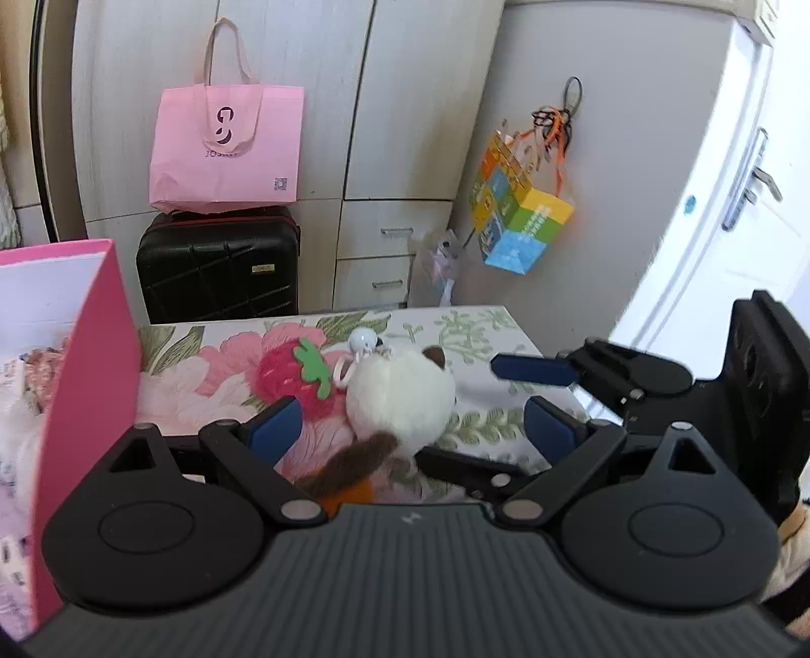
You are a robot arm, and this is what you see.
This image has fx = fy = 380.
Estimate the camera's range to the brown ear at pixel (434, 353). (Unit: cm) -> 25.3 cm, roughly.
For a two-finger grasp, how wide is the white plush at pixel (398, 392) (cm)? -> Approximately 7.0 cm.
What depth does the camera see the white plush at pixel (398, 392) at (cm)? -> Maybe 21.7 cm.
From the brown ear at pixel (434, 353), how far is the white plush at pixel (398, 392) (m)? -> Around 0.047 m.
